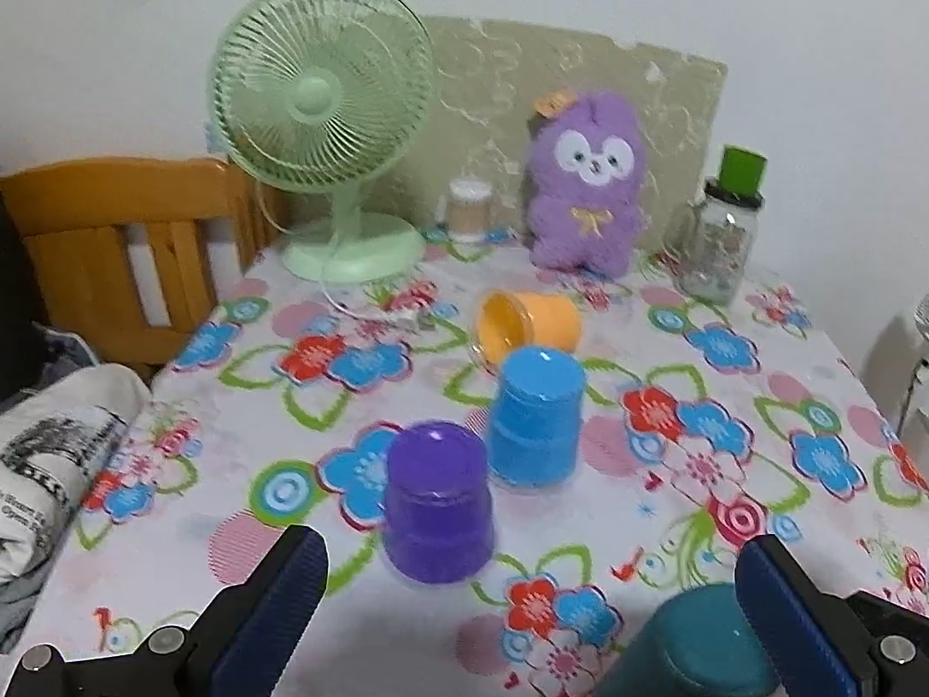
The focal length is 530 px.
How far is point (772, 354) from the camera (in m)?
0.538
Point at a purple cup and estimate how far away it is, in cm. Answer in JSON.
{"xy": [438, 506], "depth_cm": 25.1}
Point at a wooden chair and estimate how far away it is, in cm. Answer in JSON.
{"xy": [122, 250], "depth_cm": 63.9}
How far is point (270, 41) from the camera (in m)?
0.346
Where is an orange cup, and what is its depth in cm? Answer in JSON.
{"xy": [529, 323], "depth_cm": 41.2}
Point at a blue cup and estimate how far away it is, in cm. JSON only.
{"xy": [534, 421], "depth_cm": 31.9}
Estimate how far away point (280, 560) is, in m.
0.093
